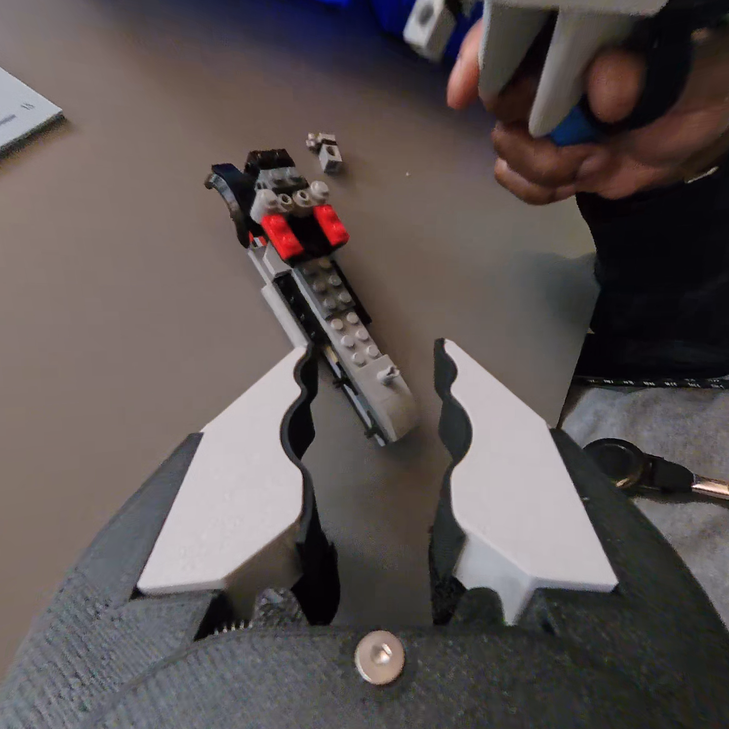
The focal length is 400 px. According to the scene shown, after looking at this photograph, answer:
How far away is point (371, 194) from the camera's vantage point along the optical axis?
0.743 feet

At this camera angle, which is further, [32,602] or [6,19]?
[6,19]

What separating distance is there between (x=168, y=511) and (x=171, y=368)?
0.080 m

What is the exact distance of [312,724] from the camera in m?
0.042

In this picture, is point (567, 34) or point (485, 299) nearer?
point (567, 34)

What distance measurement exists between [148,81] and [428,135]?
16.7 cm

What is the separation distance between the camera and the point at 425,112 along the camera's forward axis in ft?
0.928

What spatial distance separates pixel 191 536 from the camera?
69 millimetres

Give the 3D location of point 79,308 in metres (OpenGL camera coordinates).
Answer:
(-0.094, 0.018, -0.136)

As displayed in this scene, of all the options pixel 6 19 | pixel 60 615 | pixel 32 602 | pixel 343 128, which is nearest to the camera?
pixel 60 615

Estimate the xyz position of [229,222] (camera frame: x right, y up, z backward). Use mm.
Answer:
(-57, 60, -176)

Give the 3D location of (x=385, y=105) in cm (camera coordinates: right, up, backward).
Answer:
(1.4, 16.3, -26.3)

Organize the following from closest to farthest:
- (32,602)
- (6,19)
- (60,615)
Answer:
(60,615) → (32,602) → (6,19)

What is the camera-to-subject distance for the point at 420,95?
0.946 feet

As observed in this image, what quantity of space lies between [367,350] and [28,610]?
12.7cm

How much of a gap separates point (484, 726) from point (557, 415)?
22.0cm

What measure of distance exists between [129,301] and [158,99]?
0.100 m

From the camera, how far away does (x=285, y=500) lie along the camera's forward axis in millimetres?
75

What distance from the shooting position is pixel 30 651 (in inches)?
2.12

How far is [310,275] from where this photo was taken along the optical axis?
0.162 metres

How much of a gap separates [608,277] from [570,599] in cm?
29.3

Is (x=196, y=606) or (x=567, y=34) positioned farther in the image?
(x=567, y=34)

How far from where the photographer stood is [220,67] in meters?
0.207
